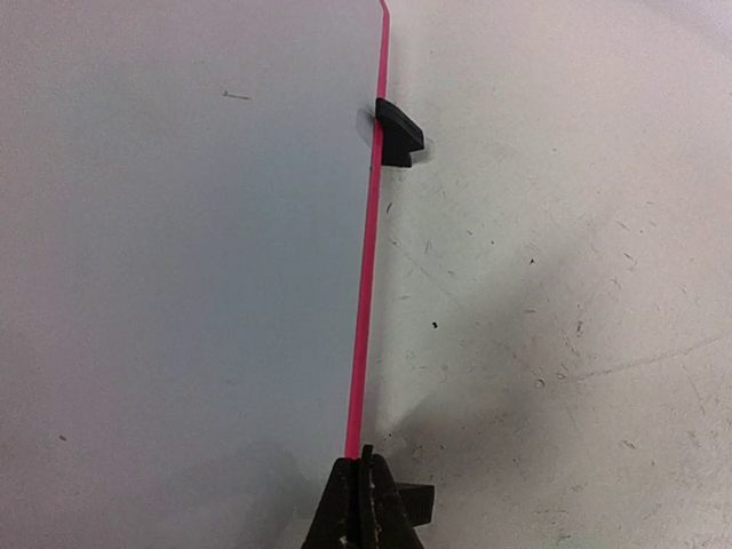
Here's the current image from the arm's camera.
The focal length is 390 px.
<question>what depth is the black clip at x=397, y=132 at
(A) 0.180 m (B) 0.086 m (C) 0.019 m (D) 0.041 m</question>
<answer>A</answer>
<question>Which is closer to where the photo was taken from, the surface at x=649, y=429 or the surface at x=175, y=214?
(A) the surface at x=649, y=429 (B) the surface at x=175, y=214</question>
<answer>B</answer>
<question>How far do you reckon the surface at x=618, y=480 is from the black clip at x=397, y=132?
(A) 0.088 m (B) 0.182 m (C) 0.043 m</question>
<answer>B</answer>
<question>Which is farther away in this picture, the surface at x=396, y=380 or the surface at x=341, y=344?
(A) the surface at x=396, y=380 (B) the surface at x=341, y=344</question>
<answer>A</answer>
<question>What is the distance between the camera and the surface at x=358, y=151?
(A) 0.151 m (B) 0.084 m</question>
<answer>A</answer>
